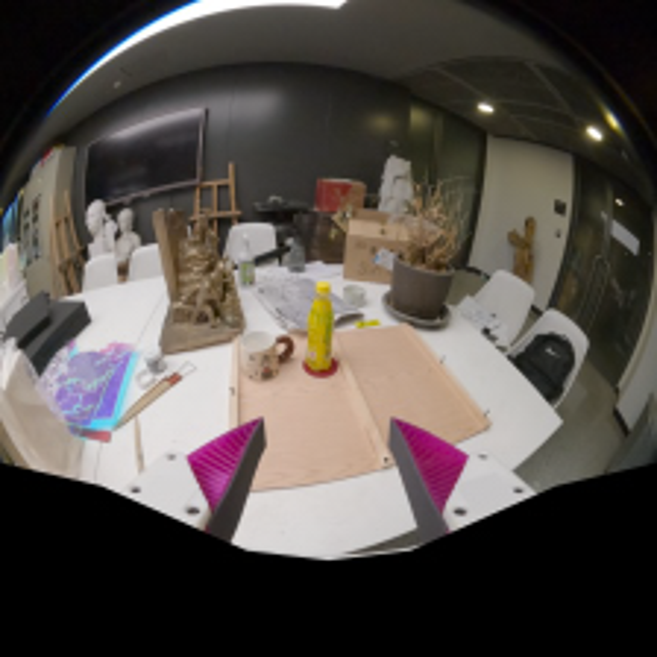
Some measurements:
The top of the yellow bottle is 21.1 centimeters above the table.
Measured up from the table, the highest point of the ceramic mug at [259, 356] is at 9.4 centimeters.
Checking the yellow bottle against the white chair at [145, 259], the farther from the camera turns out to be the white chair.
